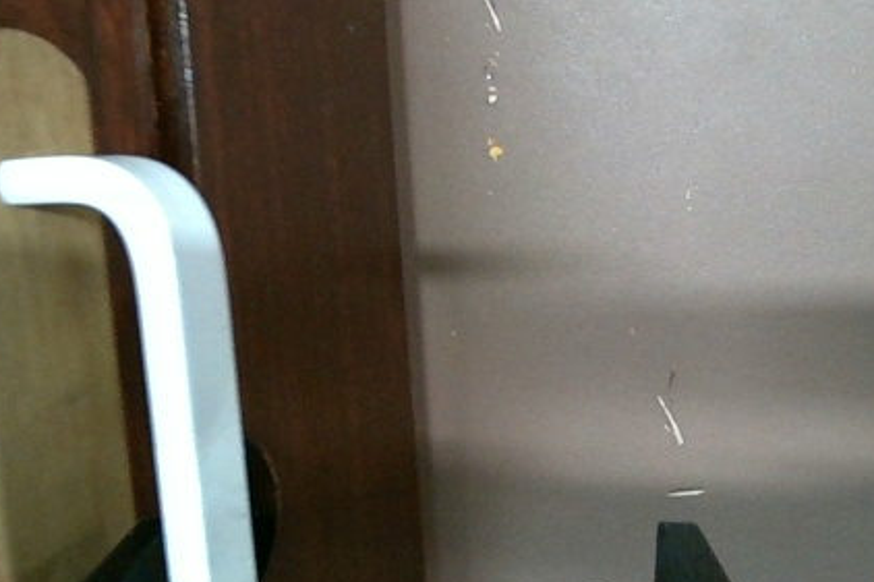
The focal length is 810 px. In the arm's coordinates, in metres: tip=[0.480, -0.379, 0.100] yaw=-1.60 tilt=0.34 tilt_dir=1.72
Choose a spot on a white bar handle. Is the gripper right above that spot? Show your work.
White bar handle: pixel (187, 415)
Spot straight below the gripper: (549, 376)
Gap right in the image ≈ -0.017 m
Gap up in the image ≈ 0.042 m (as if seen from straight overhead; perspective puts the point's pixel below the landing spot)
Image right, in the arm's axes = (cos(yaw), sin(yaw)) = (cos(-1.60), sin(-1.60)) = (-0.029, -1.000)
Image up, in the arm's axes = (-sin(yaw), cos(yaw)) = (1.000, -0.029)
Move = gap right × image right + gap up × image up = -0.017 × (-0.029, -1.000) + 0.042 × (1.000, -0.029) = (0.042, 0.016) m
Target = tip + move = (0.480, -0.379) + (0.042, 0.016) = (0.522, -0.363) m
Distance to move = √(0.042² + 0.016²) = 0.045 m
Lined up (within 0.02 m)? 0.045 ≥ 0.02, so no
